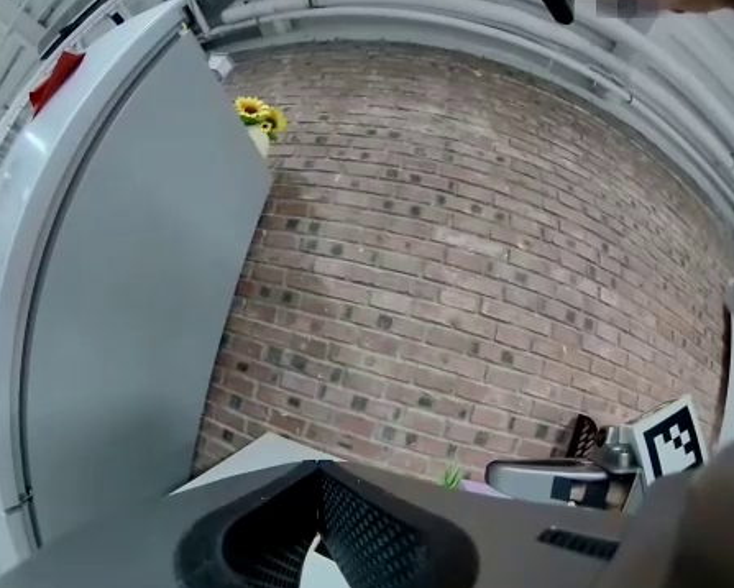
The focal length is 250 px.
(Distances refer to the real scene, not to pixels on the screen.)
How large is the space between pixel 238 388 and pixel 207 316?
10.33 inches

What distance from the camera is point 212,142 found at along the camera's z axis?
0.43 metres

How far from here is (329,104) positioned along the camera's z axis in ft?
2.98

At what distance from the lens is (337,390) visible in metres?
0.65

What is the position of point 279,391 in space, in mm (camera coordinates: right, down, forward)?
(-248, 283, 648)

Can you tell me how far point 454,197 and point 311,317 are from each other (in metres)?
0.59

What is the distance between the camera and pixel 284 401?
641 mm

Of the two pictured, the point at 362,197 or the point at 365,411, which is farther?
the point at 362,197

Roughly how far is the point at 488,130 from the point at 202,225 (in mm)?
1029

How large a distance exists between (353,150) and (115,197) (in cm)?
76.0

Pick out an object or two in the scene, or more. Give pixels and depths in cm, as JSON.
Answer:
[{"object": "tall grey cabinet", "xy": [125, 311], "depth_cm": 29.6}]

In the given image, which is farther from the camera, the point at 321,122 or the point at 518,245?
the point at 321,122

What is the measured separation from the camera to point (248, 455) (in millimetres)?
452

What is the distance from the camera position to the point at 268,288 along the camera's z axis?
72.3cm

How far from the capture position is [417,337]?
689 millimetres

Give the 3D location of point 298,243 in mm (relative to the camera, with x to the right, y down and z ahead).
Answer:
(-211, -161, 757)

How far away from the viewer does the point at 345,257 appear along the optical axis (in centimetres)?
74.5
